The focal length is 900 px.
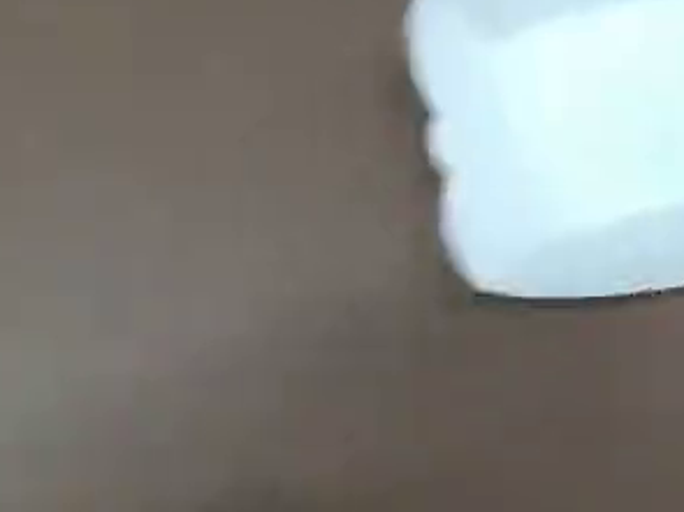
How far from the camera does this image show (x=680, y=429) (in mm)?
295

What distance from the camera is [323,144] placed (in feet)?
1.087

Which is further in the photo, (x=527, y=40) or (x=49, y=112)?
(x=49, y=112)

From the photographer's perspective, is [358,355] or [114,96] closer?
[358,355]

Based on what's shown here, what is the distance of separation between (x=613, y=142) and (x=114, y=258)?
0.636ft

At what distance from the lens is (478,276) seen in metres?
0.279

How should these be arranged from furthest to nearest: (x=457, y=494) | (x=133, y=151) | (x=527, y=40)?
(x=133, y=151), (x=457, y=494), (x=527, y=40)

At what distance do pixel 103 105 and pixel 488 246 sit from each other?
0.166 meters

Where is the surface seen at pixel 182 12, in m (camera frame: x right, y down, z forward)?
(-0.058, -0.088, 0.345)

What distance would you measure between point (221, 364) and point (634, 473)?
15.9 cm

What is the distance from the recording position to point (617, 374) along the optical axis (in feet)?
0.990

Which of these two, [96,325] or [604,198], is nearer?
[604,198]

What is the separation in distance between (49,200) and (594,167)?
0.695 ft

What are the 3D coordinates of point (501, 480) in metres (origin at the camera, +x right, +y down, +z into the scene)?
(0.058, 0.081, 0.316)

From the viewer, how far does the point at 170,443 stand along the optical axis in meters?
0.358

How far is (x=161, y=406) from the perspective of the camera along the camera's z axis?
1.176ft

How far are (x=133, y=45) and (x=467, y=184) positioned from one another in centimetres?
14.6

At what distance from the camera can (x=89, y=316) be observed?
366 mm

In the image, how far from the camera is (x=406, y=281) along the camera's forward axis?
32.4cm

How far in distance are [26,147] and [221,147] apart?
0.273ft

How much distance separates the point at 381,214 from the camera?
1.069ft

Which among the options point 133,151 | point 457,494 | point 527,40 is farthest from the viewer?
point 133,151

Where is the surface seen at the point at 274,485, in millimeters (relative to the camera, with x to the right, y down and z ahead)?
(-26, 89, 345)
